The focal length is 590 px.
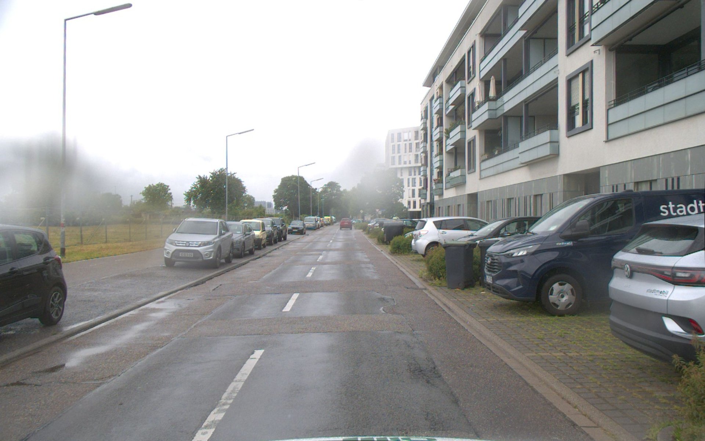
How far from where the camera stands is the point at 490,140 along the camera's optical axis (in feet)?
163

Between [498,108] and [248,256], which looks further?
[498,108]

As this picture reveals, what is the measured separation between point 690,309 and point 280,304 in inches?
306

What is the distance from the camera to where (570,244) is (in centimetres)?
960

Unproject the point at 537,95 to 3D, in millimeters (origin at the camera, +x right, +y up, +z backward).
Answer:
(9722, 6247, -32092)

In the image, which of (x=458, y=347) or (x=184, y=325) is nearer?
(x=458, y=347)

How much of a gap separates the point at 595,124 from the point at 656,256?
20158 mm

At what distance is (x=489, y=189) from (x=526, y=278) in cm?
3269

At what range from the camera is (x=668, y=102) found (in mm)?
18794

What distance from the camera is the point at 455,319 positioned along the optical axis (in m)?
9.80

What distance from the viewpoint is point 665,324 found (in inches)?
206

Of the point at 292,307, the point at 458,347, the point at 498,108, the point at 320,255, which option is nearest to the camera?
the point at 458,347

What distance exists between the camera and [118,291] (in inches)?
533

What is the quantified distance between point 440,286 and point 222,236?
969cm

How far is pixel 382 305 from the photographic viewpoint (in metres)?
11.0

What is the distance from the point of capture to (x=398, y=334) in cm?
801

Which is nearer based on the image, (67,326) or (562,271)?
(67,326)

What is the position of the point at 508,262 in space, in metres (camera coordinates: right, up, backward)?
(2.49, -0.72, -9.85)

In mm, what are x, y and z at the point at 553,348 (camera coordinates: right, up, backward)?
(2398, -1534, -7279)

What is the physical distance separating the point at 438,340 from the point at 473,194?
4246 centimetres

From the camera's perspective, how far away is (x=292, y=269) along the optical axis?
1981cm

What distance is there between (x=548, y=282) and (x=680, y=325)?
182 inches

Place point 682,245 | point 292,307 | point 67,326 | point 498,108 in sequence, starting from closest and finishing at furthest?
point 682,245, point 67,326, point 292,307, point 498,108
